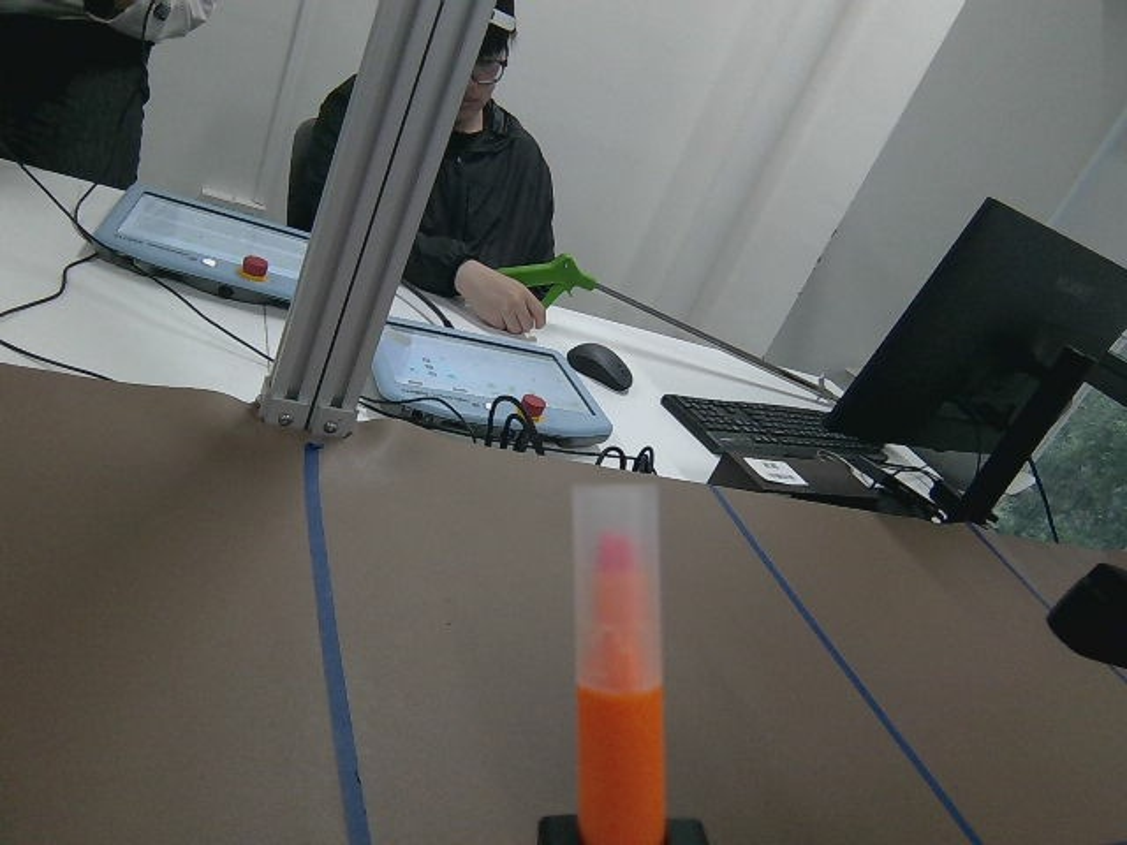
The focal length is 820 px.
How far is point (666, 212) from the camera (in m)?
2.711
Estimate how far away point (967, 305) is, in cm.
96.7
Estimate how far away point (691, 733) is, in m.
0.503
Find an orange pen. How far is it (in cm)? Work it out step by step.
Pixel: (620, 690)
Edge pixels: (575, 665), (660, 664)
Apparent size = sqrt((660 - 575)**2 + (665 - 664)**2) = 85 px
Physical size ~ 1.5 cm
Distance = focal length * physical size / apparent size = 820 * 1.5 / 85 = 14.5 cm
